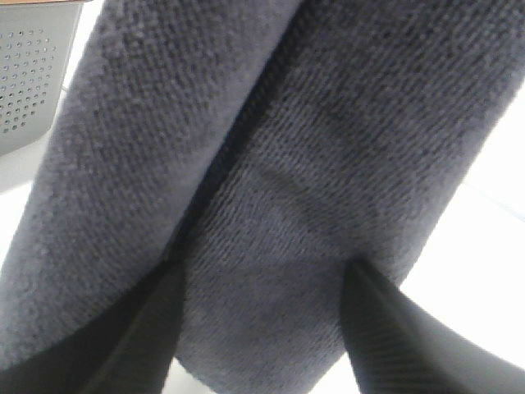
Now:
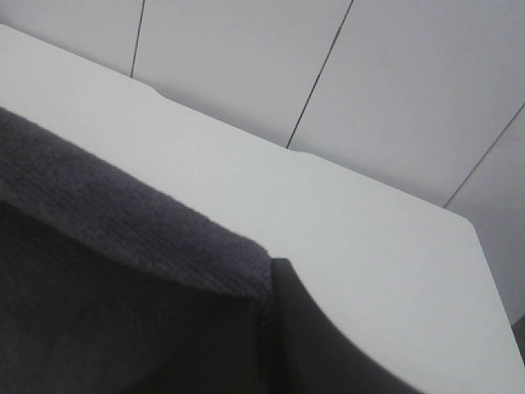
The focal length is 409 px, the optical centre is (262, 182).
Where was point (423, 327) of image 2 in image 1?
out of view
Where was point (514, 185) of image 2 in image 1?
out of view
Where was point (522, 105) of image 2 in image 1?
out of view
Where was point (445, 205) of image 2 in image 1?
out of view
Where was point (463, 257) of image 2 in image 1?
out of view
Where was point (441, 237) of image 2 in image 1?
out of view
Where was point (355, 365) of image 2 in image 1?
on the gripper
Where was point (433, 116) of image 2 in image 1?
out of view
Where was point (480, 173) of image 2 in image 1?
out of view
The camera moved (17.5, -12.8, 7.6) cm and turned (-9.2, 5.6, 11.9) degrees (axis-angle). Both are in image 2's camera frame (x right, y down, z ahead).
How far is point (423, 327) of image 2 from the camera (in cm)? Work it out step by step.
Match in image 1: out of view, so can't triangulate
Depth by eye ≈ 52.8 cm
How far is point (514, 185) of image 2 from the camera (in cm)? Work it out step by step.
Match in image 1: out of view, so can't triangulate
Depth by eye ≈ 68.5 cm
